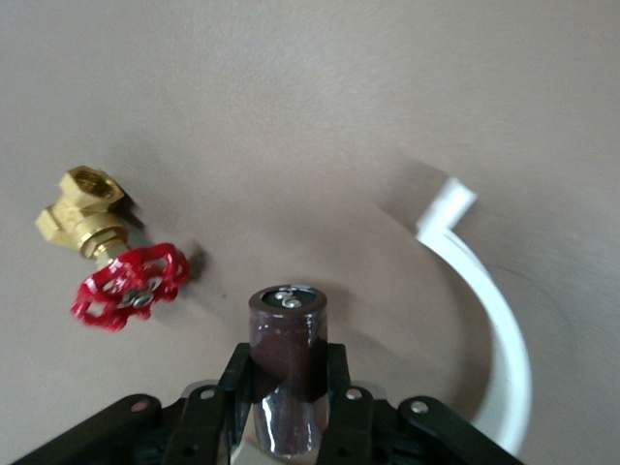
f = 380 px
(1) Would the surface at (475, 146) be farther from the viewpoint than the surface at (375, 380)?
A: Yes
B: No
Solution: B
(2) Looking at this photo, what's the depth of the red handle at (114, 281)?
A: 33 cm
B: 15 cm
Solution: B
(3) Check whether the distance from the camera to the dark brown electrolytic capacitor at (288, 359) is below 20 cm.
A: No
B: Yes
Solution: B
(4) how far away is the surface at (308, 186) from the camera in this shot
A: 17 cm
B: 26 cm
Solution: A
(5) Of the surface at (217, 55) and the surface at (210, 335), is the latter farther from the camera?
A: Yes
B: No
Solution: A
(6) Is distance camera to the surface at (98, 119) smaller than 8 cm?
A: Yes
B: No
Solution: B
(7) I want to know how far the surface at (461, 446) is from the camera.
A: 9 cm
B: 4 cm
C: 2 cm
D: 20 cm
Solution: A
